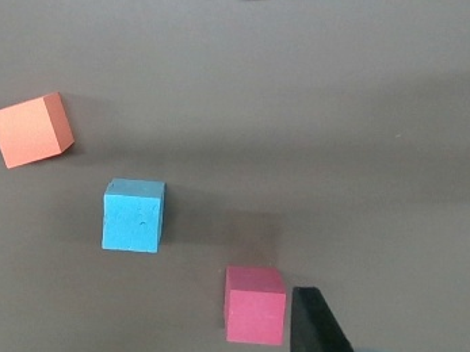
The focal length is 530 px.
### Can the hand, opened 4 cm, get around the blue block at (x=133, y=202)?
no

